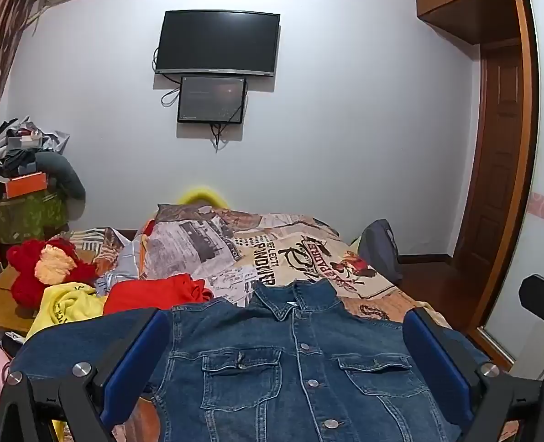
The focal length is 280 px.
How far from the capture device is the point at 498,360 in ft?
3.040

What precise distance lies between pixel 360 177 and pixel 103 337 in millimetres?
1813

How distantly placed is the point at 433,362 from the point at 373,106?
197.0 centimetres

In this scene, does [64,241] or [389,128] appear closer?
[64,241]

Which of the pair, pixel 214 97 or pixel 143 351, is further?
pixel 214 97

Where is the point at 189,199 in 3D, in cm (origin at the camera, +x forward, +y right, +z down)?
(174.6, -53.1, -14.1)

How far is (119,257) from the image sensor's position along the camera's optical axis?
0.771m

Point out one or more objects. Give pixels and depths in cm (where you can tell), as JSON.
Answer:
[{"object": "blue denim jacket", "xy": [300, 387], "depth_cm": 33.4}, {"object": "patterned bedspread", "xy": [285, 255], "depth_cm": 86.6}, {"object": "red plush toy", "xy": [44, 274]}]

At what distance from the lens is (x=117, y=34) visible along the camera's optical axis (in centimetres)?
132.8

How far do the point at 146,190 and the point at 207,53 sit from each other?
37.15 inches

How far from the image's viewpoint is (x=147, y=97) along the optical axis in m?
1.513

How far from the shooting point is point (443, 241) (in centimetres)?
217.7

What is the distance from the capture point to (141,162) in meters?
1.631

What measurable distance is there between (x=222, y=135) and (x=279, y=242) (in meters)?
1.005

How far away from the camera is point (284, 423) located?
25.9cm

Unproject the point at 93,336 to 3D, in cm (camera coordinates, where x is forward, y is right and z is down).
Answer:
(40.8, -33.4, 20.9)

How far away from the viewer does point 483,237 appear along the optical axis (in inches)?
68.44

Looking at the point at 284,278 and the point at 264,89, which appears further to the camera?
the point at 264,89
